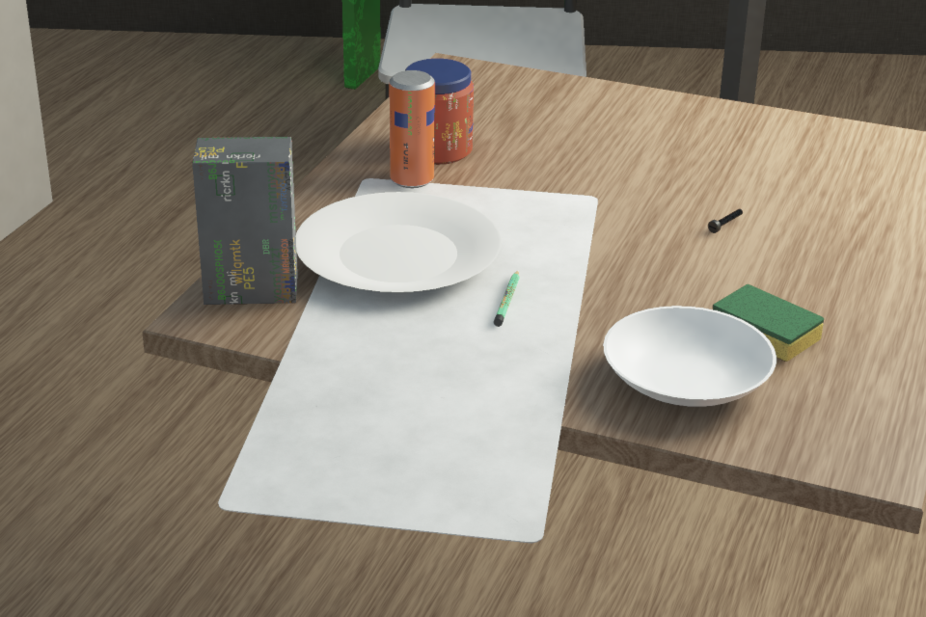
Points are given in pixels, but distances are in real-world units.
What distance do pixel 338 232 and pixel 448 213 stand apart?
13.1cm

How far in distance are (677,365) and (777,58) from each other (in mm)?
3229

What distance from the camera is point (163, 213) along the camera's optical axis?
148.78 inches

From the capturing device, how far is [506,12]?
3665mm

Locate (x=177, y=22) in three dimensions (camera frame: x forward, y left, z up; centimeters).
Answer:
(473.8, 84.4, 84.7)

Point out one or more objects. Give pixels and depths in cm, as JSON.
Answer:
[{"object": "bolt", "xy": [717, 225], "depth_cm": 183.8}, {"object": "can", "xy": [412, 128], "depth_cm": 188.5}]

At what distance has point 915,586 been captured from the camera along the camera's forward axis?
2.685 meters

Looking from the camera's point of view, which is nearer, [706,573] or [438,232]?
[438,232]

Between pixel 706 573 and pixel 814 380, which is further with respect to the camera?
pixel 706 573

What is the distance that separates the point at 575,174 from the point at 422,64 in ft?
0.770

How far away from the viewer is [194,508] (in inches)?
111.58

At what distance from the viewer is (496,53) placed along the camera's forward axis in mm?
3453

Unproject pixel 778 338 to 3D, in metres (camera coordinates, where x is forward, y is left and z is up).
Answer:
(1.610, -0.318, -0.031)

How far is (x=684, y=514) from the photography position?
9.320 feet

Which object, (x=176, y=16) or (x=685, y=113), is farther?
(x=176, y=16)

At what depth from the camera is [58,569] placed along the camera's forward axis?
269.0 cm

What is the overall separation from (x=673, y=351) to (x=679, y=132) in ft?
1.761

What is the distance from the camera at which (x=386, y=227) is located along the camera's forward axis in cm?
183.8
